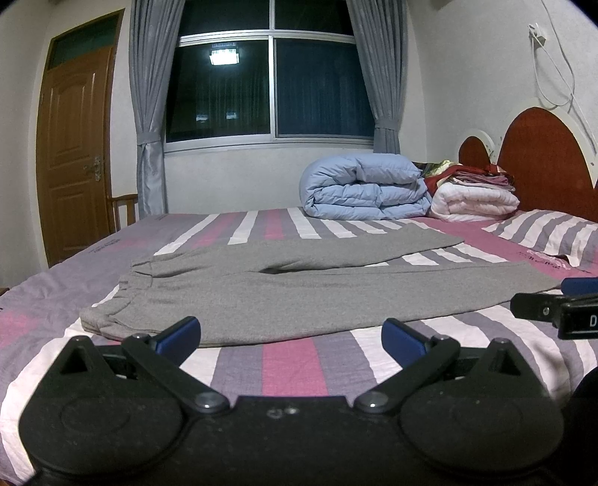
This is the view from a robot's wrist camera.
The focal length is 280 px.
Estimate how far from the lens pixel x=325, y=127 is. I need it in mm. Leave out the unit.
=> 1889
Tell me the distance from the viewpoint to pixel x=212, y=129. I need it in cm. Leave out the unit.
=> 179.0
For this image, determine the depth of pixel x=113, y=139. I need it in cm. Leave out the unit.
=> 159.7
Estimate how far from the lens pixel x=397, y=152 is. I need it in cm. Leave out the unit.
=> 185.7
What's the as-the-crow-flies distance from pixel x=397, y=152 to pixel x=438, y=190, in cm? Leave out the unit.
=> 95.6
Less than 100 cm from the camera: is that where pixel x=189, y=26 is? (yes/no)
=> No.
